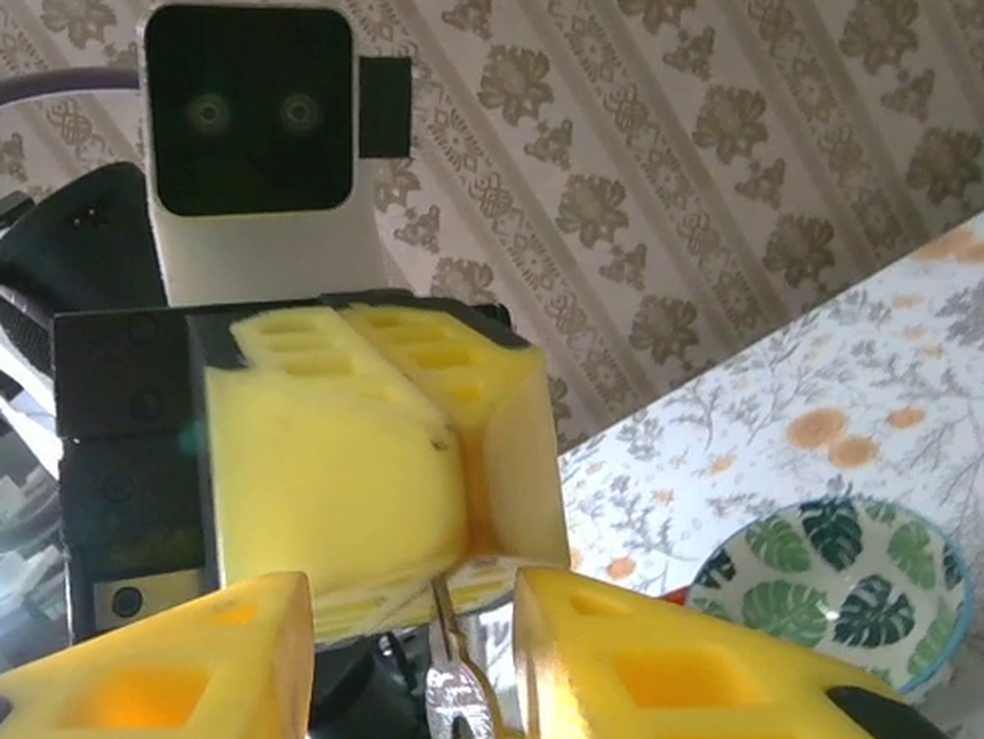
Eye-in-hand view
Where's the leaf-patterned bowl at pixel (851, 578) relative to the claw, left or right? The answer is right.
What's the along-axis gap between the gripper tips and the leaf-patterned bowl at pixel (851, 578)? 0.220 m.
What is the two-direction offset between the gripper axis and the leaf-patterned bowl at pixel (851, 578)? It's 0.224 m right and 0.212 m down in the gripper's frame.
